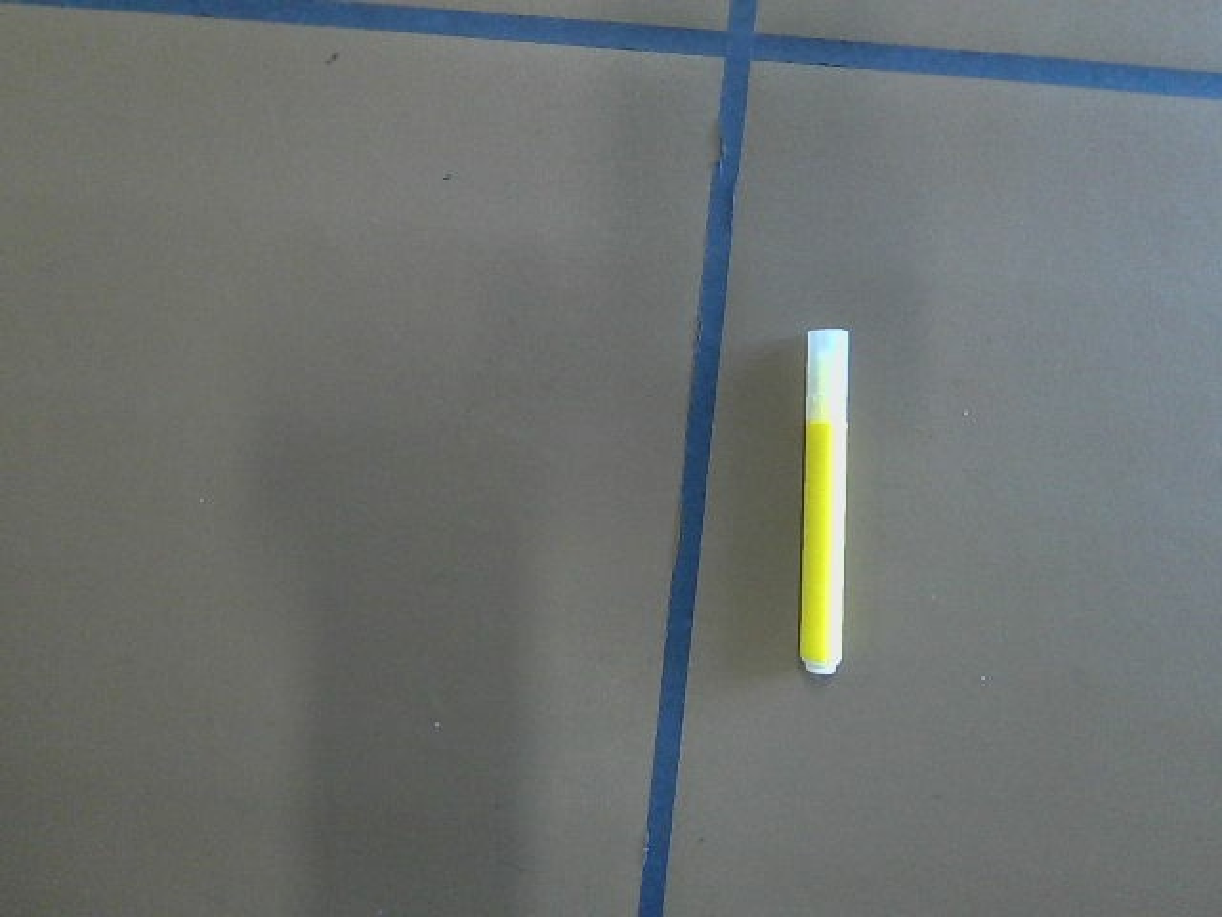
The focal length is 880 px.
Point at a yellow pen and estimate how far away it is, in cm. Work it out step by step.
Position in the image: (821, 640)
Edges: (820, 673), (828, 329)
Span in pixels = sqrt((828 - 820)^2 + (673 - 329)^2) = 344 px
Actual span: about 13.2 cm
Depth = focal length * actual span / span in pixels = 880 * 13.2 / 344 = 33.8 cm
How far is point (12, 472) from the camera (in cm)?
36.0
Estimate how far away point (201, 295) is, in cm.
35.4
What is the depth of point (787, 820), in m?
0.354
